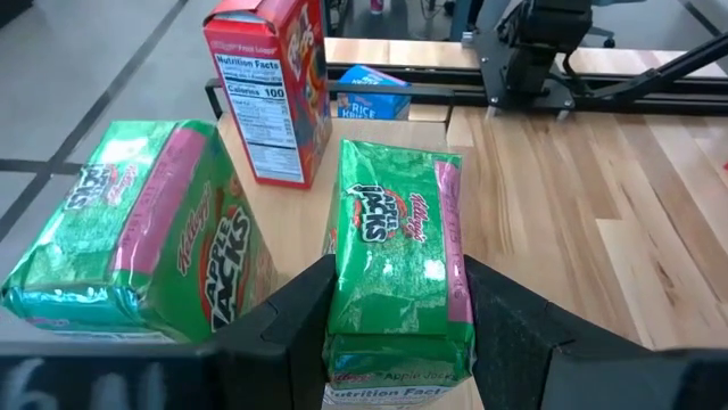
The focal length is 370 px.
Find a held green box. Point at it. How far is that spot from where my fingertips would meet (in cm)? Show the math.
Where the fingertips would meet: at (400, 272), depth: about 11.0 cm
Held green box: at (393, 246), depth: about 9.4 cm
Forward = object depth - fingertip depth = 9.4 - 11.0 = -1.6 cm
Right of the fingertips: about -0.3 cm
Down from the fingertips: about -0.9 cm
Distance = sqrt(forward^2 + right^2 + down^2) = sqrt((-1.6)^2 + (-0.3)^2 + (-0.9)^2) = 1.9 cm
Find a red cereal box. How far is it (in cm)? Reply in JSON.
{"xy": [266, 92], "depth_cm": 20.6}
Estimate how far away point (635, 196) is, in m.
0.461
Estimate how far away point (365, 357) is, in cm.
8.3
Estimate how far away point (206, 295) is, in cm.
13.3
